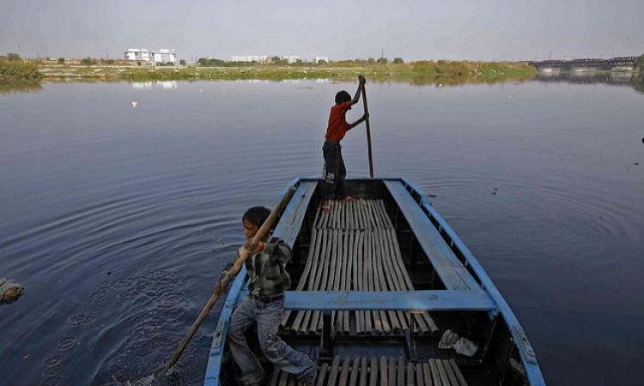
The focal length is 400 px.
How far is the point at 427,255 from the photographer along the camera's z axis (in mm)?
4934

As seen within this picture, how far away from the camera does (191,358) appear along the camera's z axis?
501 cm

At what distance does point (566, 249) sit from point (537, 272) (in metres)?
1.34

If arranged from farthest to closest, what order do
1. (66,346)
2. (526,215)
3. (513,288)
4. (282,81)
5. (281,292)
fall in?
(282,81)
(526,215)
(513,288)
(66,346)
(281,292)

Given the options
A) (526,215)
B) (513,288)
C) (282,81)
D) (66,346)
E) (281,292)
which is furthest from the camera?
(282,81)

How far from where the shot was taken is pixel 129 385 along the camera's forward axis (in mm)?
4598

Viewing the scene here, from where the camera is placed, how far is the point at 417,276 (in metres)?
5.85

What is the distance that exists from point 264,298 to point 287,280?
0.74ft

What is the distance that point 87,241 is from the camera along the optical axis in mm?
8047

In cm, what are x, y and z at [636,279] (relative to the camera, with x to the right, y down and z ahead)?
(542, 149, 695)

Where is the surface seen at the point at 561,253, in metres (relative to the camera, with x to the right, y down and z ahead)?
(4.66, 1.18, 7.84)

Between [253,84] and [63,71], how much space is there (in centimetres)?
3535

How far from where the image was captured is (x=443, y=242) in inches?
209

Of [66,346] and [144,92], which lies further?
[144,92]

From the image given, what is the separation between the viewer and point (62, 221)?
349 inches

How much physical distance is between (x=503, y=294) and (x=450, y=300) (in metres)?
3.43

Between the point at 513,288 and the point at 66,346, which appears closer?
the point at 66,346

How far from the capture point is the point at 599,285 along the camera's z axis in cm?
680

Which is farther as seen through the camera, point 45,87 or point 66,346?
point 45,87

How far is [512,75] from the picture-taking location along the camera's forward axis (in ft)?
231

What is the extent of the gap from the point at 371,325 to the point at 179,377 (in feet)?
7.67

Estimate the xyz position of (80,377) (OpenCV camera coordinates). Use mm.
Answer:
(-2826, 2163, 4719)

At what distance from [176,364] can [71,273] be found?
3.37 m
